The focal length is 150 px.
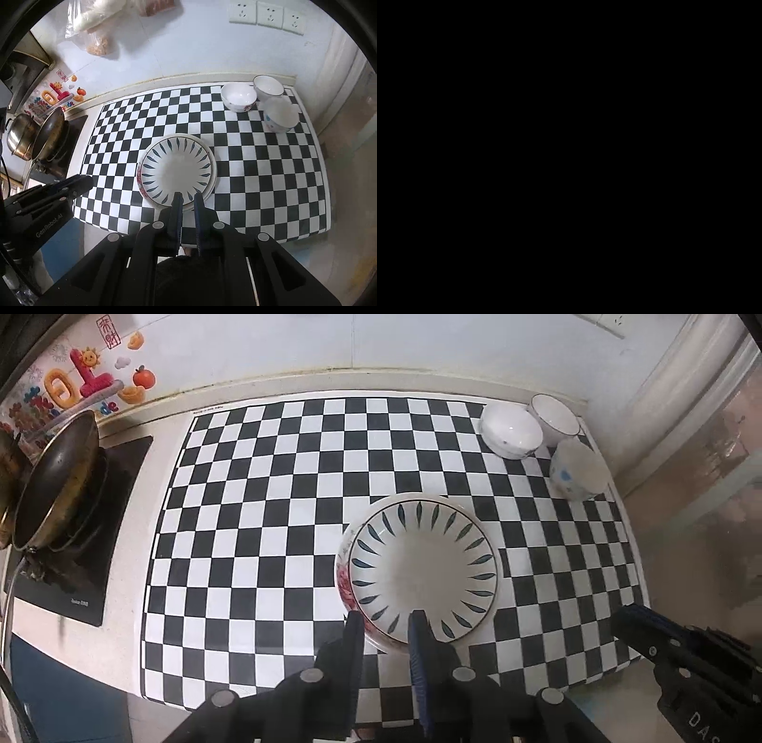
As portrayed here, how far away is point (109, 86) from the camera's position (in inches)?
21.03

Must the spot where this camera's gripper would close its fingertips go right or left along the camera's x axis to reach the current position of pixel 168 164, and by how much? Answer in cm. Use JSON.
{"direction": "left", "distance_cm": 5.5}

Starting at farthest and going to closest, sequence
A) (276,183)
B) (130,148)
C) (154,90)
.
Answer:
(154,90), (130,148), (276,183)

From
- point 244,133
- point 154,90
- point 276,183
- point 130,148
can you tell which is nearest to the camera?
point 276,183

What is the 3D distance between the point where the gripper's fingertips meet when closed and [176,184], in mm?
234

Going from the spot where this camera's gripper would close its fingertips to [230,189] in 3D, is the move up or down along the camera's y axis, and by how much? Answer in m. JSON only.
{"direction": "down", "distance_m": 0.037}

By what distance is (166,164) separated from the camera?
1.274 feet

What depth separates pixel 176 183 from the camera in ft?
1.189

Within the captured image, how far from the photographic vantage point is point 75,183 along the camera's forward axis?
0.421 feet

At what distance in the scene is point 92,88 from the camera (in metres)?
0.520

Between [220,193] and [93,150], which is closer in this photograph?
[220,193]

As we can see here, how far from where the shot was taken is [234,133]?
406 millimetres

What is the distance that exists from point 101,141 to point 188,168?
37.7 cm

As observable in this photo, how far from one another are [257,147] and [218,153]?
11.5 centimetres

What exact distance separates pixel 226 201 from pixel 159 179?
17.7 cm

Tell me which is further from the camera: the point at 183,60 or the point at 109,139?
the point at 109,139

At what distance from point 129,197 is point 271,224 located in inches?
15.46

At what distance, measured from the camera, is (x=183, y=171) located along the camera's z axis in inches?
14.63

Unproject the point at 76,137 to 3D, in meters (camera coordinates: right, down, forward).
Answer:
(-0.545, -0.114, 0.553)

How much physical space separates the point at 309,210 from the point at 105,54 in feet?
2.656

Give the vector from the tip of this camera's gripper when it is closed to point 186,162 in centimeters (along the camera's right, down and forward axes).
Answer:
(-0.6, -3.3, 24.8)

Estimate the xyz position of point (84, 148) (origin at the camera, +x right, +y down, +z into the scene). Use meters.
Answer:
(-0.446, -0.051, 0.509)

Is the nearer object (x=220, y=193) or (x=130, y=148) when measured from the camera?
(x=220, y=193)

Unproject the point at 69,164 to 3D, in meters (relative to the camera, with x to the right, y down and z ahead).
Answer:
(-0.537, 0.014, 0.501)

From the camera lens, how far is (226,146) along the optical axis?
394 mm

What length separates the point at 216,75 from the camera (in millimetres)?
476

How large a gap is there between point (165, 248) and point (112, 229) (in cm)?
38.1
